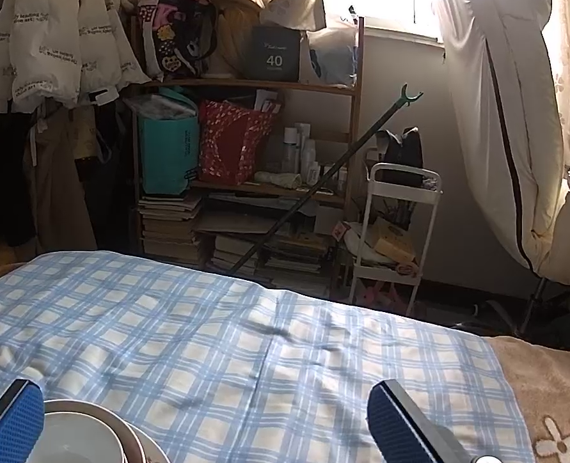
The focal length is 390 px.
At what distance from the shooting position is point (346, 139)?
1.343m

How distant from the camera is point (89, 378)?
38.4 centimetres

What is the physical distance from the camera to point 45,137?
1037 mm

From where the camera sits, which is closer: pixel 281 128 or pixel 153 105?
pixel 153 105

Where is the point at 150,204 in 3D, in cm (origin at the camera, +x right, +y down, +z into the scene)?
(-43.1, -9.0, 122.1)

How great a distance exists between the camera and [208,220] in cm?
127.8

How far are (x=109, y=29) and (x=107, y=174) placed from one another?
1.693 ft

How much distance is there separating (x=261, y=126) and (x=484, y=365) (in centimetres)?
91.5

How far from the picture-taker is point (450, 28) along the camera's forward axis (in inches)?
35.76

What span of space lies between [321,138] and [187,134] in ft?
1.497

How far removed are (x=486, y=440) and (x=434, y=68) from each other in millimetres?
1203

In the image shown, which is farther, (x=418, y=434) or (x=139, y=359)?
(x=139, y=359)

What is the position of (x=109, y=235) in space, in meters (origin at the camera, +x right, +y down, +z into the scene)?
(-0.603, 0.007, 1.273)

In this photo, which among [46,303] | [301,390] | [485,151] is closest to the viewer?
[301,390]

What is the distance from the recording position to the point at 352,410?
398mm

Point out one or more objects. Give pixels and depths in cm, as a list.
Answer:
- small white cart (396,231): 112.1 cm
- blue checked bedspread (272,391): 41.6 cm
- cluttered shelf (246,154): 118.5 cm

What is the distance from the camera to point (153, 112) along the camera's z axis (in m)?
1.089

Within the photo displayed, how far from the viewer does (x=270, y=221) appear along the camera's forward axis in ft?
4.220
